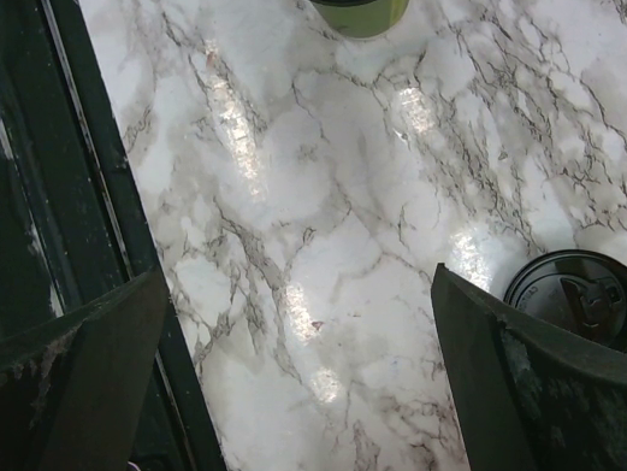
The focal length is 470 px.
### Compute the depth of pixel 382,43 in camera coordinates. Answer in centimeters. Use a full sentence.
Seen from the camera, pixel 382,43 lies at a depth of 34.0 cm.

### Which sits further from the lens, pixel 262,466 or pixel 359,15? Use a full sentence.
Between pixel 262,466 and pixel 359,15, the one that lies farther from the camera is pixel 262,466.

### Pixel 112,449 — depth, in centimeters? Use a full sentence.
Pixel 112,449 has a depth from the camera of 11.3 cm.

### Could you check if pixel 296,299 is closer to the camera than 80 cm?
yep

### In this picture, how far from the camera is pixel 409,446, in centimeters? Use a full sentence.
The camera depth at pixel 409,446 is 36.0 cm.

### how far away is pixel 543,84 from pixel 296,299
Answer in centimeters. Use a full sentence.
The distance separating pixel 296,299 and pixel 543,84 is roughly 23.6 cm.

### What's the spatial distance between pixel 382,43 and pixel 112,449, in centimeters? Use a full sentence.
The 3D distance between pixel 382,43 and pixel 112,449 comes to 31.3 cm.

